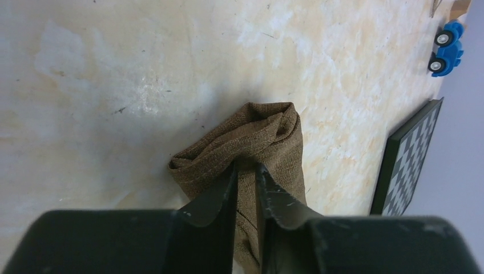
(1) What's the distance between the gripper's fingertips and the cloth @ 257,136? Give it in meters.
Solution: 0.025 meters.
